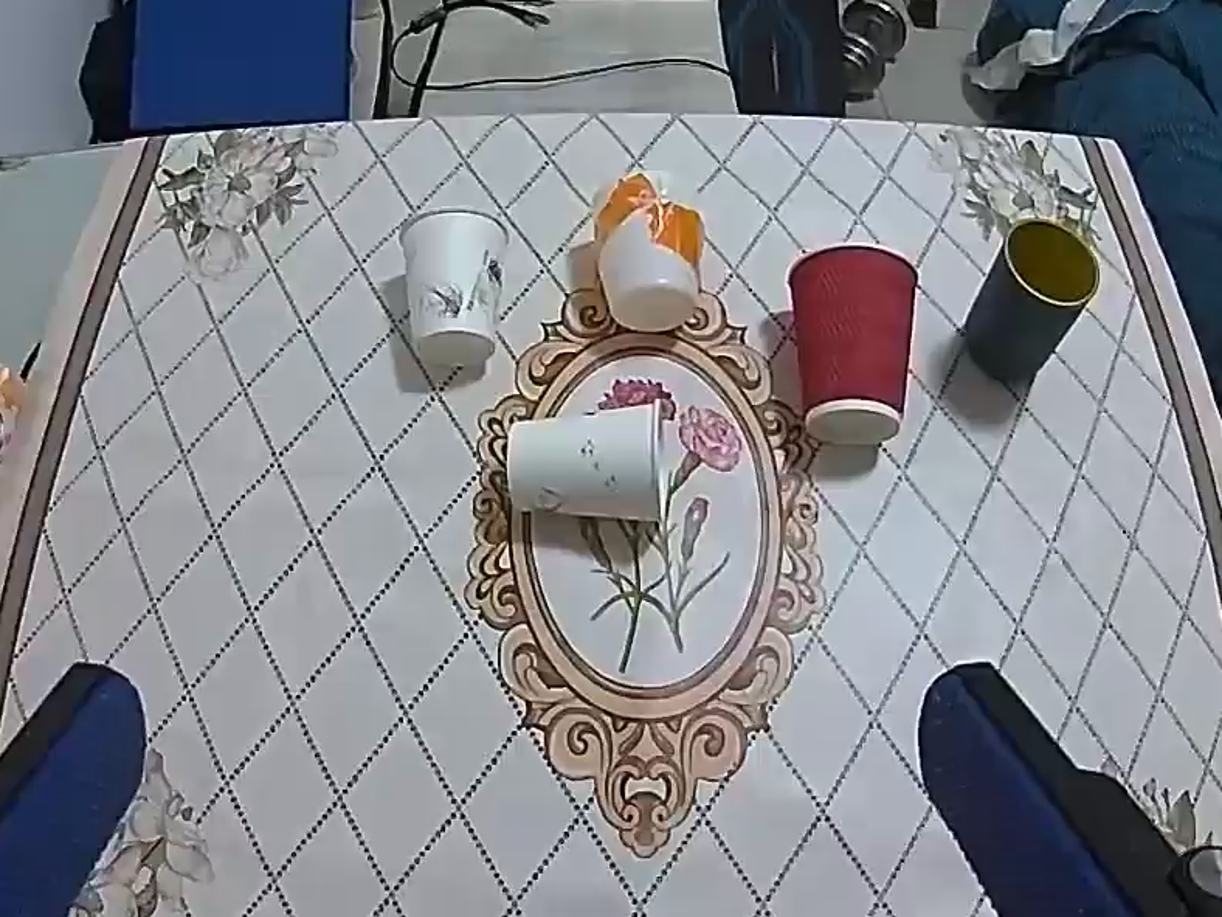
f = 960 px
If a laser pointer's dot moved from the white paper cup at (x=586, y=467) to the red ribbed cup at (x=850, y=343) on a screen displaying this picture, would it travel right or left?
right

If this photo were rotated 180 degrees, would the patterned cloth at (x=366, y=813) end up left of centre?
no

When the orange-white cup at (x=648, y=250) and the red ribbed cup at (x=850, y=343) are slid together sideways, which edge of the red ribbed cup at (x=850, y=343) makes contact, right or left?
left

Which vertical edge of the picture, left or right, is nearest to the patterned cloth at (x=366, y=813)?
left

